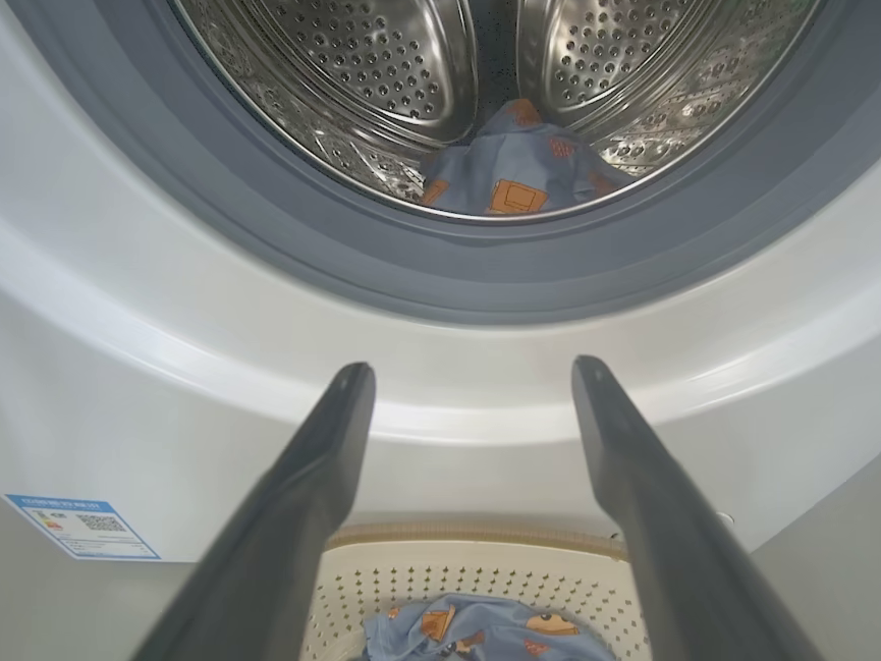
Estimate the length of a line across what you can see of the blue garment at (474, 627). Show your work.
Physical size: about 15.2 cm
Opposite edges: (365, 627), (576, 627)
Size in pixels = 576 - 365 = 211 px
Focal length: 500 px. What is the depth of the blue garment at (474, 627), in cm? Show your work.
Distance = focal length * physical size / size in pixels = 500 * 15.2 / 211 = 36.0 cm
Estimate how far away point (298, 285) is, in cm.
22.3
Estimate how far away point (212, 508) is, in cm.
32.5
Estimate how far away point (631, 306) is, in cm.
24.9
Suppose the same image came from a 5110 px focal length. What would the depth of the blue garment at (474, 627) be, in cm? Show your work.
Distance = focal length * physical size / size in pixels = 5110 * 15.2 / 211 = 368.1 cm
